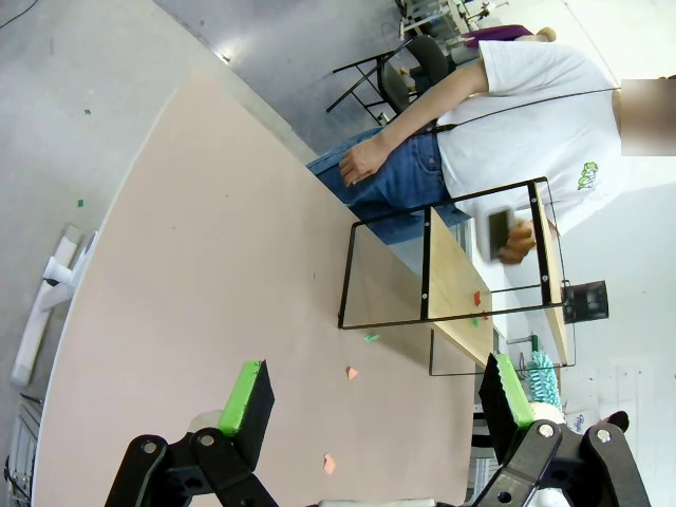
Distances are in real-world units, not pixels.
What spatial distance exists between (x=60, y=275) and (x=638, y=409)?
3.74 metres

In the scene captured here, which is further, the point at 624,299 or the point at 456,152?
the point at 624,299

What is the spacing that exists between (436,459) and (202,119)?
3.030ft

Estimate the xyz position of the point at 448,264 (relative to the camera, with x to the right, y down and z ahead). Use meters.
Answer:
(0.191, 0.009, 0.645)

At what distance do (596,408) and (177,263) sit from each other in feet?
11.04

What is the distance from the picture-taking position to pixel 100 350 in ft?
1.02

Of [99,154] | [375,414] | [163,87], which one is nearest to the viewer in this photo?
[375,414]

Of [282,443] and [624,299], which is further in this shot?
[624,299]

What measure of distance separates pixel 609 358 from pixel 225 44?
353.3 cm

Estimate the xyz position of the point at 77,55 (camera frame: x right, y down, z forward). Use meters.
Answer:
(-0.988, -0.773, 1.063)

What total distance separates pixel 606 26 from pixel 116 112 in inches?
164.28

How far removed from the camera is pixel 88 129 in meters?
1.11

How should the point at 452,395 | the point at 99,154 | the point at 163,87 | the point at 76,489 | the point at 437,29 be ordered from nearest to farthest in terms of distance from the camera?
the point at 76,489 < the point at 452,395 < the point at 99,154 < the point at 163,87 < the point at 437,29

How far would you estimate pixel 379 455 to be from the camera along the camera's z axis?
667mm

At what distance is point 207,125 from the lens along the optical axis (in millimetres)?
472

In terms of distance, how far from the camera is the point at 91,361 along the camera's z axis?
300 millimetres

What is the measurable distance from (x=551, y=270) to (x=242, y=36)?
2076mm

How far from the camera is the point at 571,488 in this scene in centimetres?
8.2

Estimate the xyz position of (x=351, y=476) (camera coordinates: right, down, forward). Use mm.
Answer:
(23, 373, 585)

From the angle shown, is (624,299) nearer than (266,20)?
No

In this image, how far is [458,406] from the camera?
105.0cm

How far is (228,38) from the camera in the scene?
1.77m

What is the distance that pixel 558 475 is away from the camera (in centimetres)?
8.3
